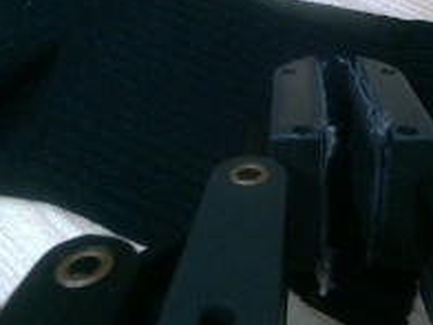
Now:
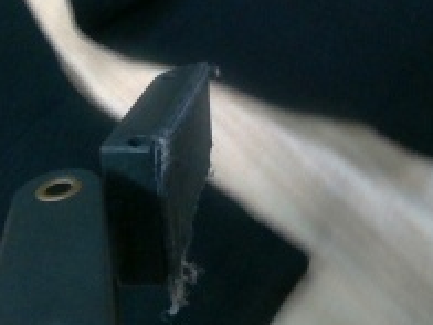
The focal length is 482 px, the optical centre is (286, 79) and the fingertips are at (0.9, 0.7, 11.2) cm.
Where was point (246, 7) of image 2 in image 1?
[126, 99]
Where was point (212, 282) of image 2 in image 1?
out of view
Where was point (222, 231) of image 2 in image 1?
out of view
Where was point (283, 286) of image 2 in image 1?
out of view
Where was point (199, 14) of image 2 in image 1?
[65, 116]
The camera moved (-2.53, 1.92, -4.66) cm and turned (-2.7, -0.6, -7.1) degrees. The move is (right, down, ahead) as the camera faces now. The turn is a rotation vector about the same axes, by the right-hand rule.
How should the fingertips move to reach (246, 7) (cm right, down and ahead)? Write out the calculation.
In image 1: (126, 99)
Lens distortion: small
Without the rotation = (126, 99) rotated by (2.7, 0.6, 7.1) degrees = (132, 57)
Parallax in x = 132 - 246 = -114 px
Pixels from centre = 132 - 286 = -154 px
Depth = (focal length * move right - pixels from centre * move ahead) / parallax = (482 * (-2.53) - (-154) * (-4.66)) / (-114) = (-1219.46 - 717.64) / (-114) = -1937.1 / (-114) = 17.0 cm
Right of the camera = (x - centre x) * depth / focal length = (246 - 286) * 17.0 / 482 = -1.4 cm
Down from the camera = (y - centre y) * depth / focal length = (7 - 79) * 17.0 / 482 = -2.5 cm
From the fingertips = (right, down, depth) - fingertips = (-1.4, -2.5, 17.0) - (0.9, 0.7, 11.2) = (-2.3, -3.2, 5.8) cm
Would the fingertips close on that exact spot? no
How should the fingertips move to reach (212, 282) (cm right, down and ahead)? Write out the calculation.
In image 1: out of view, so can't triangulate
Depth by eye ≈ 11.7 cm
Right of the camera = (x - centre x) * depth / focal length = (212 - 286) * 11.7 / 482 = -1.8 cm
Down from the camera = (y - centre y) * depth / focal length = (282 - 79) * 11.7 / 482 = 4.9 cm
From the fingertips = (right, down, depth) - fingertips = (-1.8, 4.9, 11.7) - (0.9, 0.7, 11.2) = (-2.7, 4.2, 0.5) cm
Would the fingertips close on that exact spot? no
